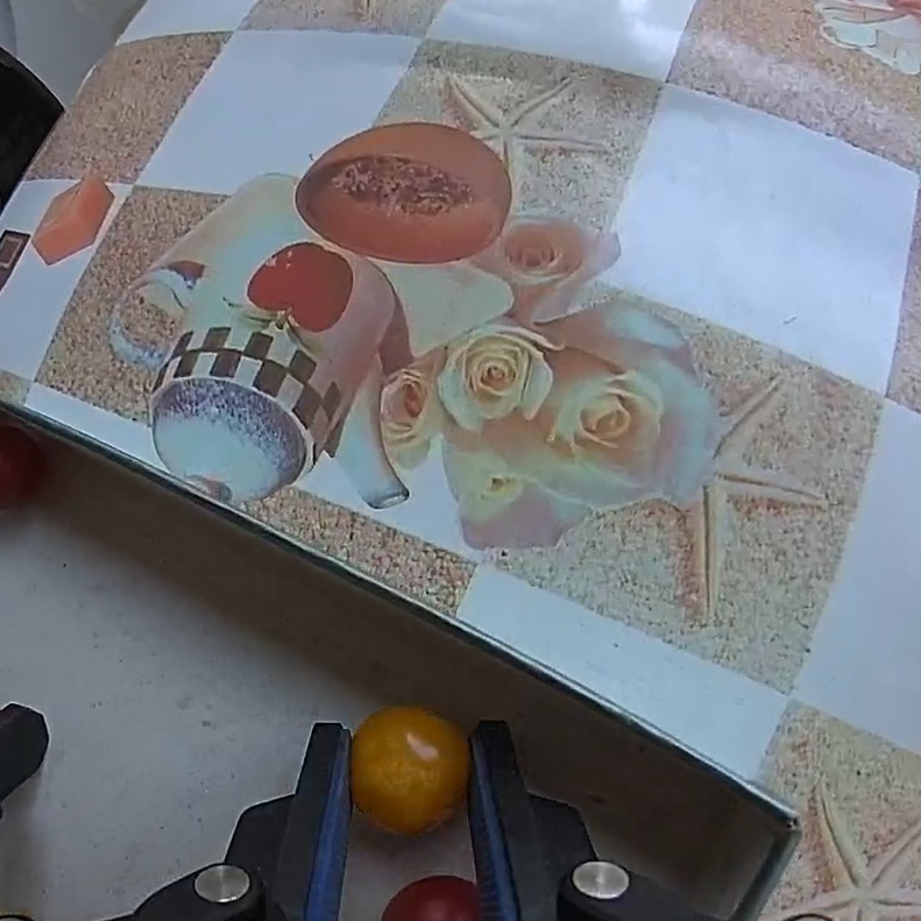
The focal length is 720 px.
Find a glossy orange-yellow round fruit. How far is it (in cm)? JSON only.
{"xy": [406, 751], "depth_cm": 11.2}
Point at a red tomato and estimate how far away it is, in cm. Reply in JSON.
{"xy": [432, 920], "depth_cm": 11.4}
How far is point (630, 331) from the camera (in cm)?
13.5
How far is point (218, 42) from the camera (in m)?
0.18
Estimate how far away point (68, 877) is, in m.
0.15
